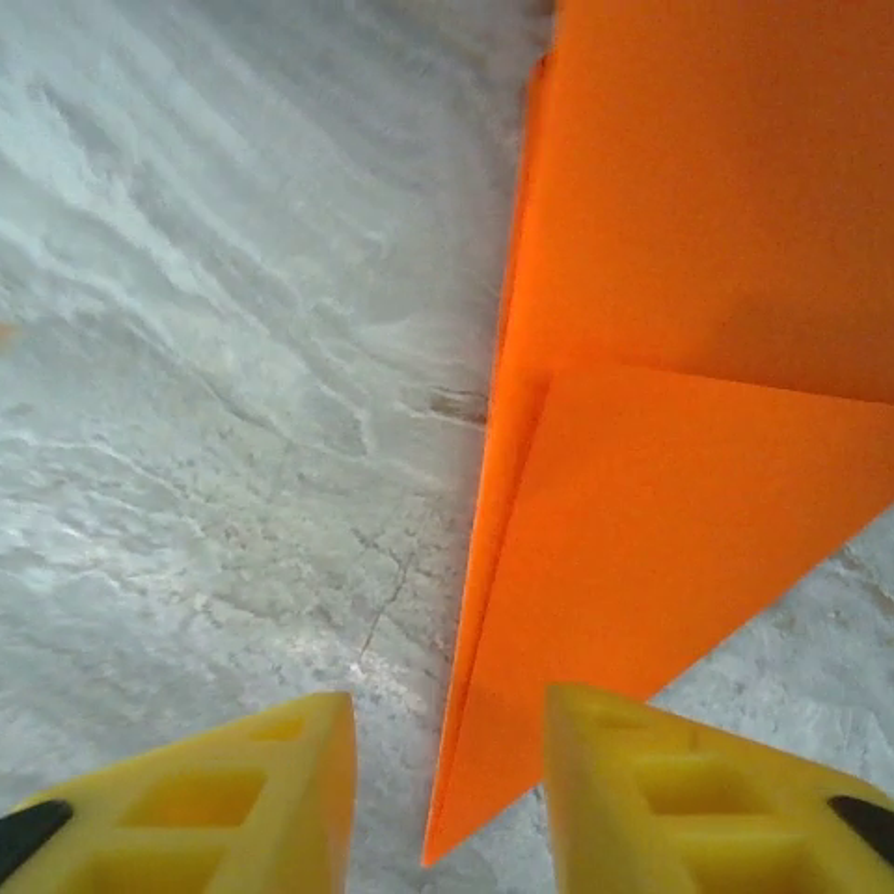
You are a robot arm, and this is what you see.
How far do the fingertips need to slide left or right to match up with the paper plane at <738, 373>? In millimeters, please. No need to be exact. Don't use digits.
forty-seven millimetres to the right
Along the approach axis only, how far from the fingertips to the paper plane at <738, 373>? In millimeters, please. No need to be exact. Don't use digits.
forty-two millimetres
Which one, up or down in the camera frame, makes the tool point straight at the paper plane at <738, 373>?
up
